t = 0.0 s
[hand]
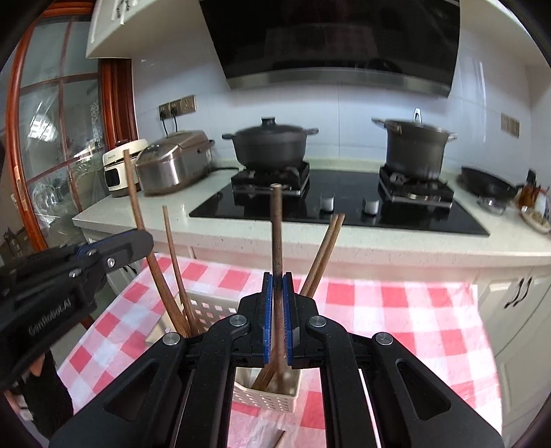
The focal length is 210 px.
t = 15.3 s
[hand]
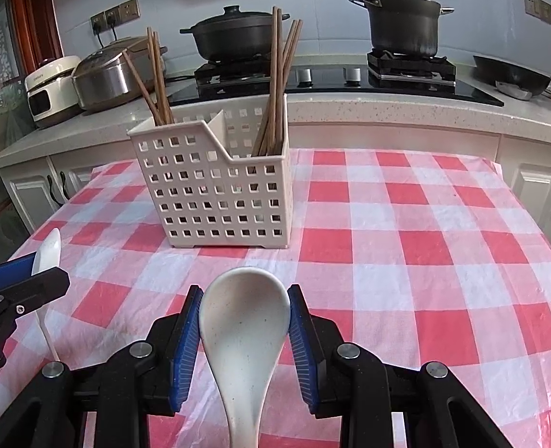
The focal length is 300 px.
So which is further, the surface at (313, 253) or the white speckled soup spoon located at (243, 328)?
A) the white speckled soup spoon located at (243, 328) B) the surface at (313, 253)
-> B
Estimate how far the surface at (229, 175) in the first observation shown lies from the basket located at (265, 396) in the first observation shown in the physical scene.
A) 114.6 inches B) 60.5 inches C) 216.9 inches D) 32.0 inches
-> D
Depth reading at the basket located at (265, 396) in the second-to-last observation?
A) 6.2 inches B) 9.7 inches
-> A
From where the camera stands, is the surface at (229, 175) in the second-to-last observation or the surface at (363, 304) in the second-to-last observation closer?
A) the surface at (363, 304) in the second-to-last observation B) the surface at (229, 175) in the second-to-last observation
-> A
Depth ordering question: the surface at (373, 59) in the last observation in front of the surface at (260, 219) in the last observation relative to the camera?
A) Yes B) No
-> B
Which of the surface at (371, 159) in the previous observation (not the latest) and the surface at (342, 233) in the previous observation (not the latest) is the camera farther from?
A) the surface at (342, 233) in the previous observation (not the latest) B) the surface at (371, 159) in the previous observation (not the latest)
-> B
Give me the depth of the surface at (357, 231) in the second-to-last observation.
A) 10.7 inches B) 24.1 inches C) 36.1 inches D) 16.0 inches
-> D
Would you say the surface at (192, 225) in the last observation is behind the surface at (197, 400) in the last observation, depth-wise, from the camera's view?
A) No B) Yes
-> B
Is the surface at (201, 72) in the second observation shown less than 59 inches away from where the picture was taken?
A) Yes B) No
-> A
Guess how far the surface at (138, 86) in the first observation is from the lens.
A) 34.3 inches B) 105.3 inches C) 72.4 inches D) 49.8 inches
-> A
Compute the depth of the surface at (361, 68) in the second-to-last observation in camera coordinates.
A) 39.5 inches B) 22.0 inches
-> B
